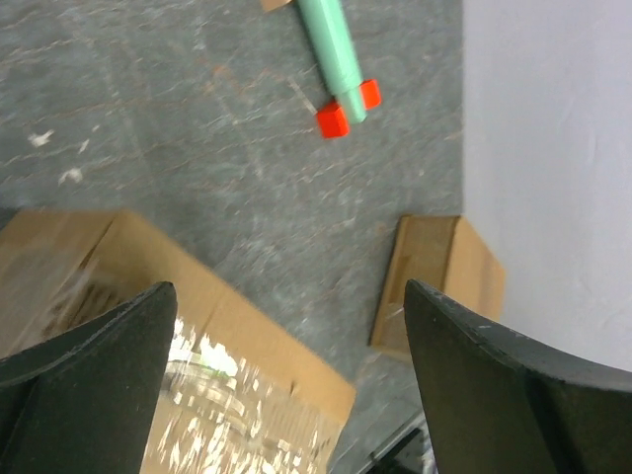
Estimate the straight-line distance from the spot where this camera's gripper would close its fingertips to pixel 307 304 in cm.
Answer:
25.7

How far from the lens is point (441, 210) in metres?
0.628

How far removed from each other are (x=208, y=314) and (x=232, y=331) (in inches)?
0.61

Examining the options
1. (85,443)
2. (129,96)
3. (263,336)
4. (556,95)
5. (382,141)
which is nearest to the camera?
(85,443)

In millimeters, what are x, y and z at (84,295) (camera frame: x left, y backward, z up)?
(73, -129, -18)

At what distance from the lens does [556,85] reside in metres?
0.621

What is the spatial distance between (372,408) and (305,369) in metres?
0.326

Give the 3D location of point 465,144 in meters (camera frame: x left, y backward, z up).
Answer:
(-0.234, -0.684, 0.145)

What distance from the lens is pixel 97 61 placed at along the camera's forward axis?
0.242m

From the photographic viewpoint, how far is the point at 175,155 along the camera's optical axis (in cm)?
28.5

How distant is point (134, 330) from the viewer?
0.107m

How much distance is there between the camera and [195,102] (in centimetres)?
29.5

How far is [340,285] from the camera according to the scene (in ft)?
1.445

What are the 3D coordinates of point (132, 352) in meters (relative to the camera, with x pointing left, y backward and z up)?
(0.046, -0.105, -0.029)

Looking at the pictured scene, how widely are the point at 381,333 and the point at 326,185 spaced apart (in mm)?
184

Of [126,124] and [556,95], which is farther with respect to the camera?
[556,95]

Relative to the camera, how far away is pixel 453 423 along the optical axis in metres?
0.104

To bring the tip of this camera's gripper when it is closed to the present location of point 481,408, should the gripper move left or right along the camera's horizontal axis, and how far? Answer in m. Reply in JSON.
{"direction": "right", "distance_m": 0.044}

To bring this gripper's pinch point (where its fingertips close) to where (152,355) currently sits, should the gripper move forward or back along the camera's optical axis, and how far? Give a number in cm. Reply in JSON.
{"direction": "back", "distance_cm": 2.9}

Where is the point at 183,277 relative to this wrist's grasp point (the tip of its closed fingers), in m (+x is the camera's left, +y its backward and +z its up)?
(0.040, -0.009, 0.004)

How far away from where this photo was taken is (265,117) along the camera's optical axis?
0.348 m

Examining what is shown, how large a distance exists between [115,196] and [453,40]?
1.840ft

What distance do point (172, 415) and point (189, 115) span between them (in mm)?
206

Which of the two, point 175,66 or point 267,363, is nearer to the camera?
point 267,363

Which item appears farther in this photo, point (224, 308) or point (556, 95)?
point (556, 95)

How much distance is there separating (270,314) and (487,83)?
1.742 feet

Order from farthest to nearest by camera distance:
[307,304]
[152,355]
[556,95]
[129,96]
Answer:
[556,95]
[307,304]
[129,96]
[152,355]
